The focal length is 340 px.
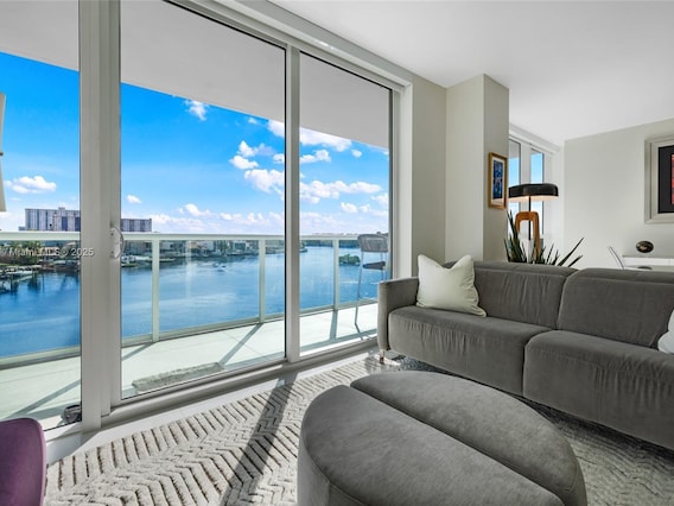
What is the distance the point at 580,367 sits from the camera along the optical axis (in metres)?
1.72

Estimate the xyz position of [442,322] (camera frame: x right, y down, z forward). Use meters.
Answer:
(0.70, 0.46, 2.33)

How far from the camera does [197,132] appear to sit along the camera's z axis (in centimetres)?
240

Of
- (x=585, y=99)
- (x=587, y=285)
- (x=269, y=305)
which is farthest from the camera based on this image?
(x=585, y=99)

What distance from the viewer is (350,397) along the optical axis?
1290mm

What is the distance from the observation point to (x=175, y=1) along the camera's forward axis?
81.4 inches

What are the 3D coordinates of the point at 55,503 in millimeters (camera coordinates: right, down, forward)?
(-1029, 911, 1205)

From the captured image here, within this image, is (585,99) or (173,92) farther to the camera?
(585,99)

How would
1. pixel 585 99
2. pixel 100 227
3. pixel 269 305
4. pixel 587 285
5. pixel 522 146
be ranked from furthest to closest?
pixel 522 146, pixel 585 99, pixel 269 305, pixel 587 285, pixel 100 227

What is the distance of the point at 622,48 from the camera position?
3.03 m

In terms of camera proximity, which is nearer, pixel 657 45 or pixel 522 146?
pixel 657 45

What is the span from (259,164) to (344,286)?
4.99 feet

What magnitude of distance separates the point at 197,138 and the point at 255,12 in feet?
3.00

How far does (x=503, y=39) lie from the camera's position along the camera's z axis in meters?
2.84

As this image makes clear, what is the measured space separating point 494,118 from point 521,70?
456 millimetres

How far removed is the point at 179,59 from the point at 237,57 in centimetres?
42

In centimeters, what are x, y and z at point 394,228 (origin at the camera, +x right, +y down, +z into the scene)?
(57, -24, 348)

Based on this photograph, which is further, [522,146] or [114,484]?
[522,146]

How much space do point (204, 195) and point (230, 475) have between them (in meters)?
1.76

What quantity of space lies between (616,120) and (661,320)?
13.8 feet

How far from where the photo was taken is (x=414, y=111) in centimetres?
339

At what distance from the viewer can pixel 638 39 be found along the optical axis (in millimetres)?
2920

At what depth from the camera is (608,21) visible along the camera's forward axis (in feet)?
8.77
